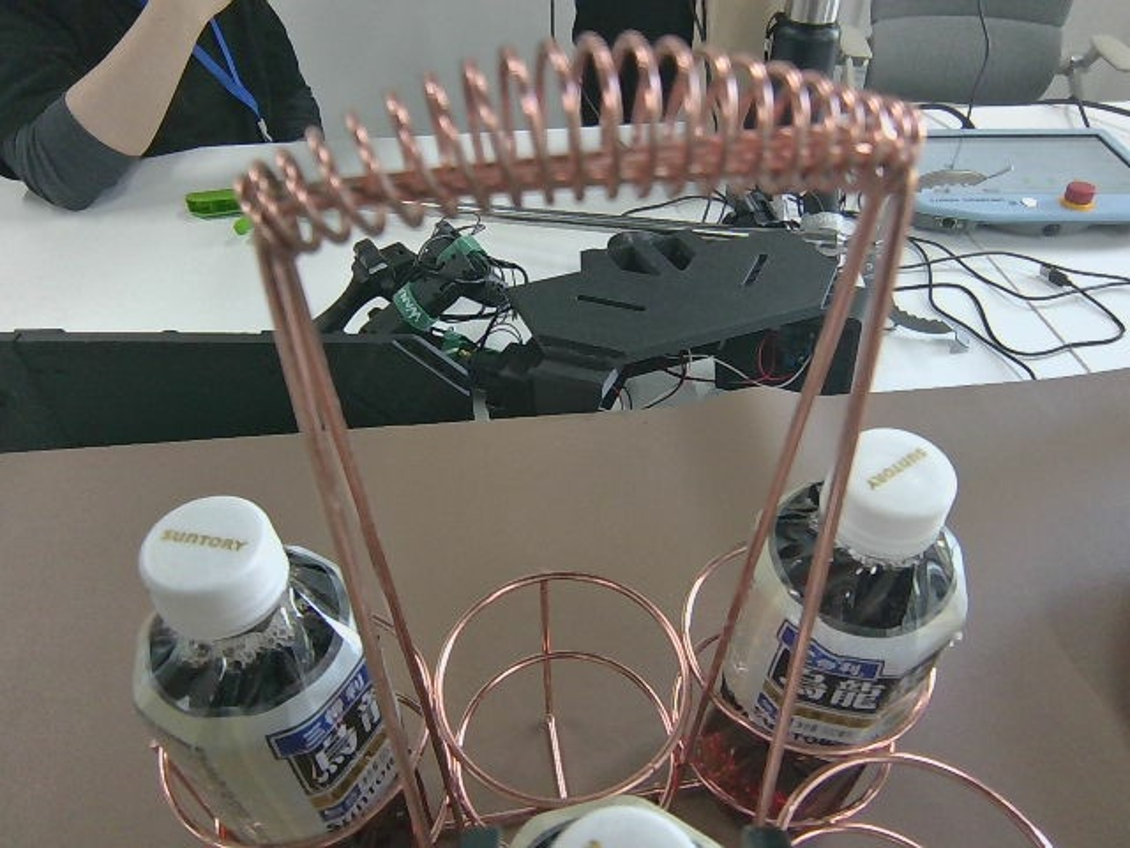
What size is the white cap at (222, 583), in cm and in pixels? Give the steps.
True span: about 3.3 cm
Opposite edges: (183, 506), (245, 629)
Apparent span = sqrt((245 - 183)^2 + (629 - 506)^2) = 138 px
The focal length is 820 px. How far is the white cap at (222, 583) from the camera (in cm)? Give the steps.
Depth = focal length * true span / apparent span = 820 * 3.3 / 138 = 19.6 cm
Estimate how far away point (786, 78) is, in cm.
11.1
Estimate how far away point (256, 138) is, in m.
1.186
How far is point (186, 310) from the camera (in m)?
0.798
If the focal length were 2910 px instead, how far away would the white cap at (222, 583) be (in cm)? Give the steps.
Depth = focal length * true span / apparent span = 2910 * 3.3 / 138 = 69.6 cm
